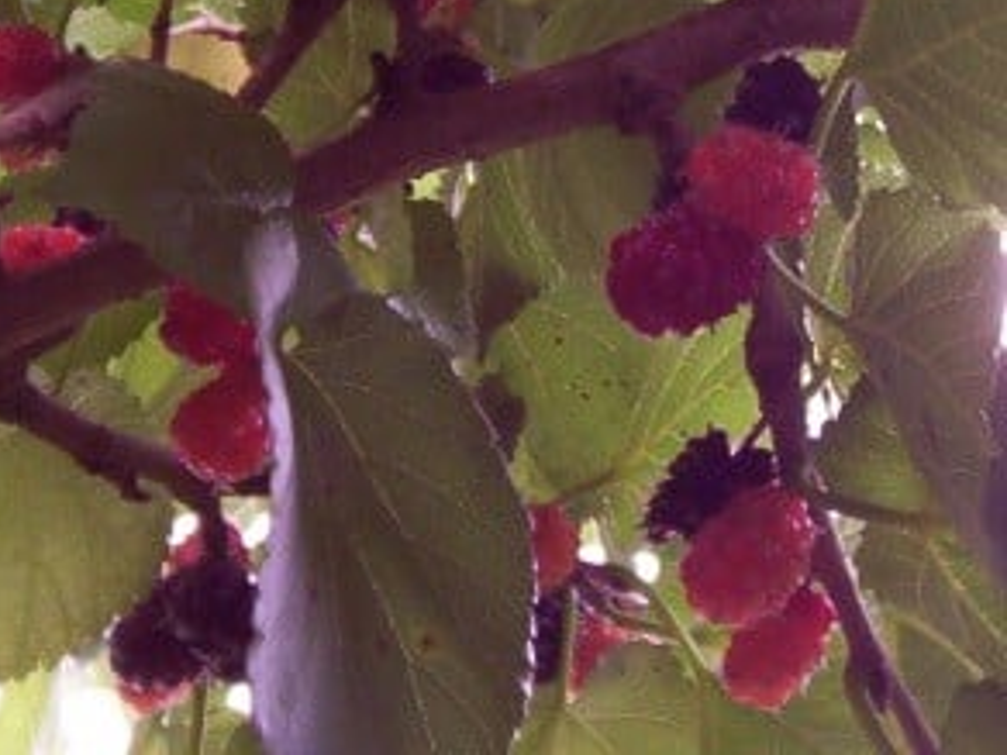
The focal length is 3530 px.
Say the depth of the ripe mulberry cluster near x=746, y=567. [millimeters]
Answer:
447 millimeters
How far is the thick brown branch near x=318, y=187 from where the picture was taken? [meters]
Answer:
0.404 meters
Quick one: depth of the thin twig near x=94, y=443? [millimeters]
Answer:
448 millimeters
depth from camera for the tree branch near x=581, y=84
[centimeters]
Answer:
40.5 centimeters
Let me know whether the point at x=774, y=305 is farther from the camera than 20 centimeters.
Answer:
yes
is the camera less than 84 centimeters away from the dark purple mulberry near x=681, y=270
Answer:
yes
